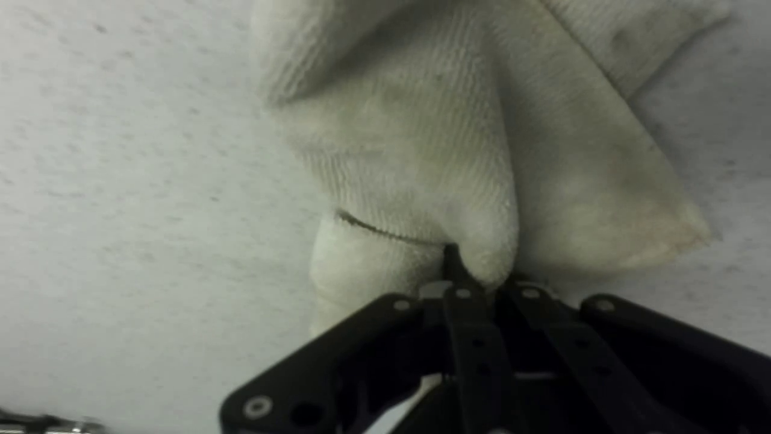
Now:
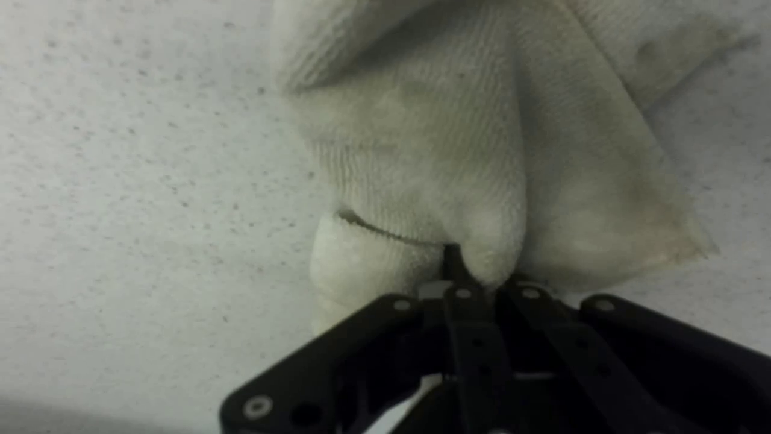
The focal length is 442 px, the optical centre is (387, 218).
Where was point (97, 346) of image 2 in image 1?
hidden
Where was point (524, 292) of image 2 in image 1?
on the gripper
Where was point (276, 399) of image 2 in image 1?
on the gripper
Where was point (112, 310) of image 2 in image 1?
hidden
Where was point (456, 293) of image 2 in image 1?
on the gripper
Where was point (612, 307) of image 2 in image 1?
on the gripper
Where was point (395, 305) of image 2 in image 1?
on the gripper
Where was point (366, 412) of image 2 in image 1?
on the gripper
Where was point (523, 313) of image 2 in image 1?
on the gripper
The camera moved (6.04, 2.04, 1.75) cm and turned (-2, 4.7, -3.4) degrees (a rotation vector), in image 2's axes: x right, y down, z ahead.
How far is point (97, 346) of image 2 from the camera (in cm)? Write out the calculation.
Match in image 1: hidden, so can't triangulate
Depth by eye ≈ 25.8 cm
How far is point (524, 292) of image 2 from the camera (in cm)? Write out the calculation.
Match in image 1: it moves with the camera, so can't triangulate
Depth by eye ≈ 12.8 cm
